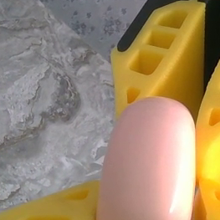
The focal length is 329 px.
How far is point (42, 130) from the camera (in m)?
0.456
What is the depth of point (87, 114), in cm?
53.6
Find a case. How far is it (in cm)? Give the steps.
Position in the image: (149, 184)
Edge pixels: (99, 182), (194, 193)
Span in the image = √((194 − 99)² + (193 − 182)²) = 96 px
Real span ≈ 2.0 cm
Depth = focal length × real span ÷ span in the image = 329 × 2.0 ÷ 96 = 6.9 cm
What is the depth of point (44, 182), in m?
0.403
